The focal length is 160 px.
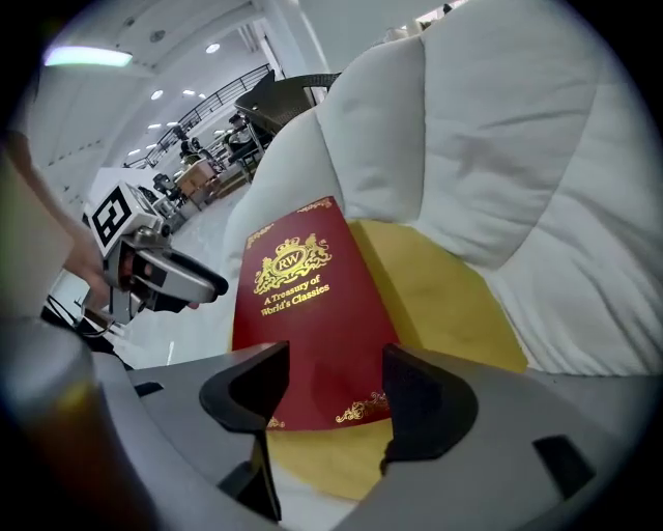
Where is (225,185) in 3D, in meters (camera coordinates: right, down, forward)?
(-1.850, -1.400, 2.201)

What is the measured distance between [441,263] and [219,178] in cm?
351.5

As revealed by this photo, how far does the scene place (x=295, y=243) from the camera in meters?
0.201

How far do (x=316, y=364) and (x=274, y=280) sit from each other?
0.108m

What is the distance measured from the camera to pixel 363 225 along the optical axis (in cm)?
24.8

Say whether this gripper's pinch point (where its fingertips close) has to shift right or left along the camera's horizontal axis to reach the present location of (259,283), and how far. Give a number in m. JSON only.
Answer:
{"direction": "left", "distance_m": 0.085}

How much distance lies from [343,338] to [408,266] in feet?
0.384

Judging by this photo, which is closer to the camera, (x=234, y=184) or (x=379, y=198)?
(x=379, y=198)

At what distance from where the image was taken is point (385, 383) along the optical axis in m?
0.080

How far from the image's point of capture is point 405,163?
0.599ft

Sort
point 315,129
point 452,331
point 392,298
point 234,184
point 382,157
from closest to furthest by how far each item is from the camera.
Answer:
point 452,331
point 392,298
point 382,157
point 315,129
point 234,184

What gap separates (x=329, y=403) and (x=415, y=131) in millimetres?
304

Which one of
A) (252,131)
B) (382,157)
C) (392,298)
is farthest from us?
(252,131)

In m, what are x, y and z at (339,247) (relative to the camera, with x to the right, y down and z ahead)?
(0.007, -0.021, 0.173)

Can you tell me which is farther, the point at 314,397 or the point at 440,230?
the point at 440,230

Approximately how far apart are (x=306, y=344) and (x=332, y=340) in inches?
0.94

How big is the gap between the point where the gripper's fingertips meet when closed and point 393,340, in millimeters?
55

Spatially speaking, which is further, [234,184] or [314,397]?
[234,184]

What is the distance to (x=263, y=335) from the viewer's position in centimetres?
14.3

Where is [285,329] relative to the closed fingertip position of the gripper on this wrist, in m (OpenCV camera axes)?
(-0.038, 0.006, 0.033)

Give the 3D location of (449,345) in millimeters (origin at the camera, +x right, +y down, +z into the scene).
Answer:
(105, 71, 114)

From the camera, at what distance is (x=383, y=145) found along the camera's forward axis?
0.601 feet

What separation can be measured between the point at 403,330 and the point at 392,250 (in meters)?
0.104

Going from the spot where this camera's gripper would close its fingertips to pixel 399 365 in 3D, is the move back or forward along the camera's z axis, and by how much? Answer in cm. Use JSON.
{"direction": "back", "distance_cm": 3.7}

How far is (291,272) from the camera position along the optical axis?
0.177 meters

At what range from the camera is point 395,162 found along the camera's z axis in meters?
0.188

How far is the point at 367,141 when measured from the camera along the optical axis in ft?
0.631
